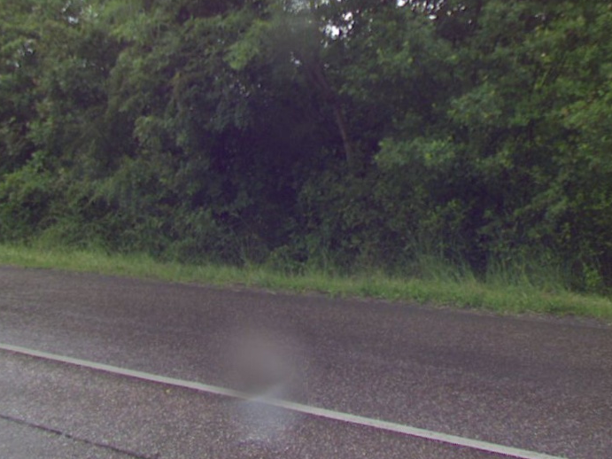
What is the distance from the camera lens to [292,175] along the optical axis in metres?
16.6

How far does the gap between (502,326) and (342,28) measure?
5737mm

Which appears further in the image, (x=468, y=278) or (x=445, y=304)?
(x=468, y=278)

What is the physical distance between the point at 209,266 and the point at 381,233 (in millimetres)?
2857

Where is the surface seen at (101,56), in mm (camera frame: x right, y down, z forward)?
(-3991, -3274, 16750)

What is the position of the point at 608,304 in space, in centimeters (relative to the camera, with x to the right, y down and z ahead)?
(300, 71, 921)

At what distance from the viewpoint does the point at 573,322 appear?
9.01 meters

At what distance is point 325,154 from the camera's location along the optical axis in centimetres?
1328

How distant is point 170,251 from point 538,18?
651 cm

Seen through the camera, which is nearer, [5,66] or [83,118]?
[83,118]

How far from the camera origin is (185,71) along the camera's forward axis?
48.0ft

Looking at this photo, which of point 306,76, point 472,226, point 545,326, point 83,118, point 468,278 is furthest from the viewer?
point 83,118

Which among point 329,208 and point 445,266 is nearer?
point 445,266

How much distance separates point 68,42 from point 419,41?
840 cm

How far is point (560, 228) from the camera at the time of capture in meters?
10.3

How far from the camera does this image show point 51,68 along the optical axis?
1596 cm

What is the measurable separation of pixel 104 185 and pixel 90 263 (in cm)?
180

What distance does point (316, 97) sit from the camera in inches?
536

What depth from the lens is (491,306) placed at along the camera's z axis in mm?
9526

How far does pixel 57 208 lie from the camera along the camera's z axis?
627 inches

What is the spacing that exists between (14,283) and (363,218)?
4.97 metres

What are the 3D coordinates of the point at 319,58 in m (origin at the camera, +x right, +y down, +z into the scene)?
(0.18, -2.45, 12.99)

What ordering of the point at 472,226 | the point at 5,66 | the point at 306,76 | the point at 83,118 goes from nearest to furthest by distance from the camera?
the point at 472,226
the point at 306,76
the point at 83,118
the point at 5,66
